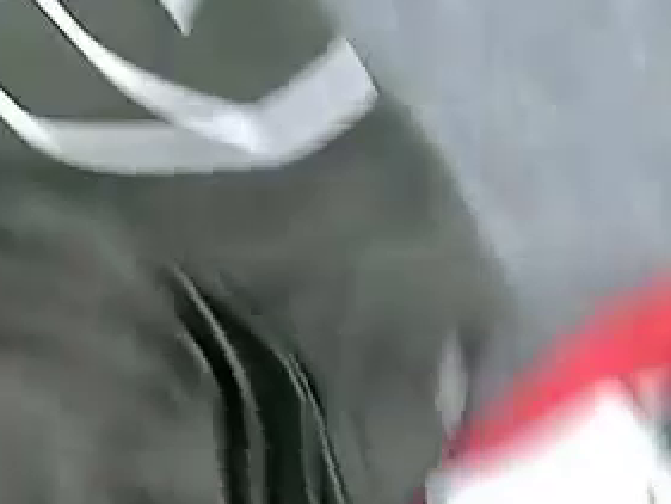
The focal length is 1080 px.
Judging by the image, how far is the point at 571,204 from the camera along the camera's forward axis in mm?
259

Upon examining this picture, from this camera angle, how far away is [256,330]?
21.1 centimetres

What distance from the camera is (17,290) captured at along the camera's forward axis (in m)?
0.201

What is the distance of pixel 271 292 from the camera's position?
8.43 inches

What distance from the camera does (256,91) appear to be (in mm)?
220

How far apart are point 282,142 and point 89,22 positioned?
0.138ft

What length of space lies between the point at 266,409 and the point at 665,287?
0.377ft

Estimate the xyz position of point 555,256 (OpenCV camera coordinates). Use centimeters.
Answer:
(5.3, 0.1, 26.0)

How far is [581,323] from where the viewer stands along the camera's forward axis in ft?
0.869

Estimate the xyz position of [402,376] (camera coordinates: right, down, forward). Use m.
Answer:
(0.014, 0.025, 0.221)

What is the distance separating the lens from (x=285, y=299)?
0.215m

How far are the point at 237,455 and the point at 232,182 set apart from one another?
53mm

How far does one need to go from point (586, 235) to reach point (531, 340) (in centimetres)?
2.9

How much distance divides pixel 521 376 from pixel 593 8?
0.087m

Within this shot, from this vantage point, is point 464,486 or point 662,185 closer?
point 464,486

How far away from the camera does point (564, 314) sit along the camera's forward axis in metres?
0.263

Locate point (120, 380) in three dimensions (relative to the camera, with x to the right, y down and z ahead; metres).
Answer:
(-0.041, 0.024, 0.206)

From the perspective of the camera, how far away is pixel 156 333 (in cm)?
20.7

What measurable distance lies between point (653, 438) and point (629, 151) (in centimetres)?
6.9
